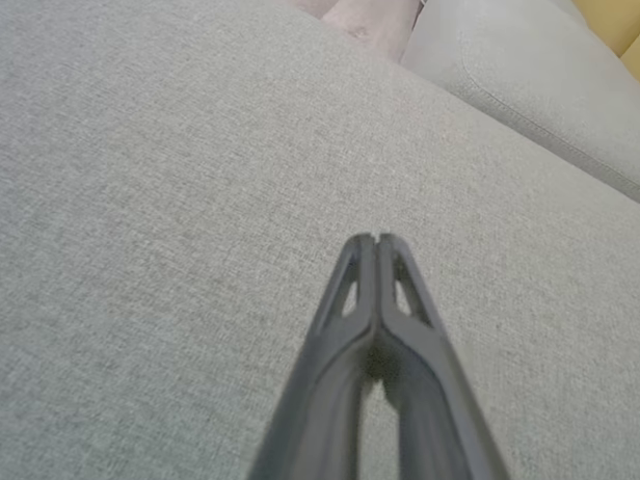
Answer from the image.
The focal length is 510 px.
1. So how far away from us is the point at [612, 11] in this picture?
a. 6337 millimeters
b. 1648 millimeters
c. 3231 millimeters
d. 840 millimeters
b.
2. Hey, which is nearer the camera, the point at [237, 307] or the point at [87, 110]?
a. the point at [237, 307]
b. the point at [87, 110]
a.
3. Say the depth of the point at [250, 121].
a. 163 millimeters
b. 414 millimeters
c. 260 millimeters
c.
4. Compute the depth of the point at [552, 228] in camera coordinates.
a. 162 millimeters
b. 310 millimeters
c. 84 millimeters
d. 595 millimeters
b.
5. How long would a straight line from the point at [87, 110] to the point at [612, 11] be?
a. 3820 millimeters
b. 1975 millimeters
b.
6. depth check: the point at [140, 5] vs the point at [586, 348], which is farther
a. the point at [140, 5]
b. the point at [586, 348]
a.
